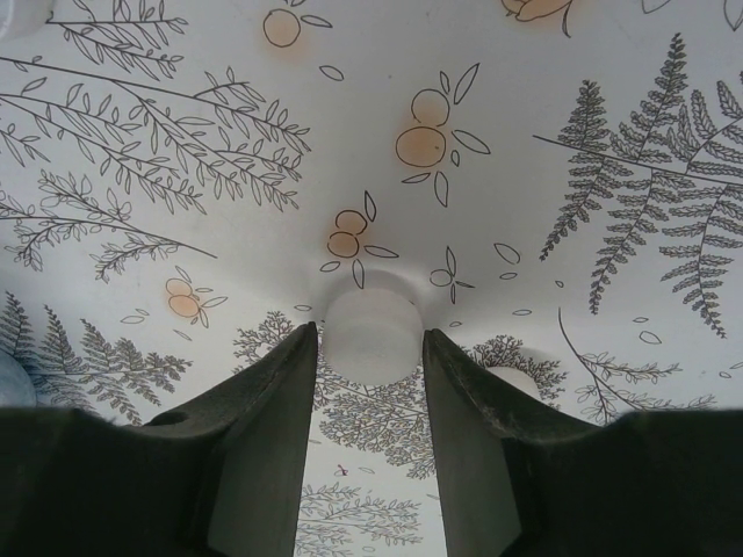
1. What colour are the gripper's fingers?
The gripper's fingers are black.
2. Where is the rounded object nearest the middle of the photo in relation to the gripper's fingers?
It is between the tips of the two gripper fingers.
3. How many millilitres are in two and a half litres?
2,500 millilitres
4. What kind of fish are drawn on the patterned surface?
They're not fish; the drawings are leaves, branches and berry-like shapes.
